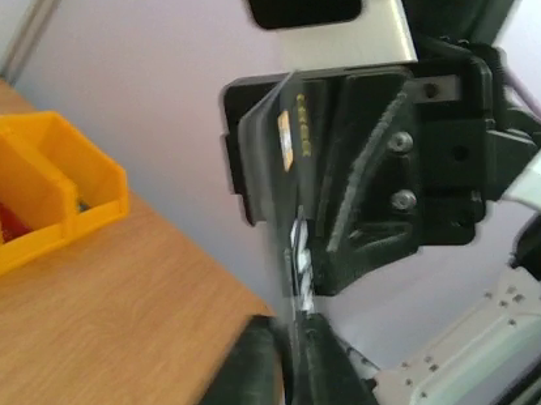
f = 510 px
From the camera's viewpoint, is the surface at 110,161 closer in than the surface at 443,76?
no
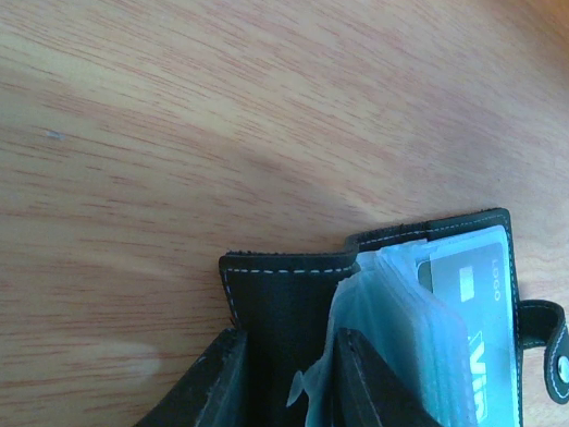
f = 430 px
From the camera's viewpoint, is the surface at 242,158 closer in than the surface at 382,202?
yes
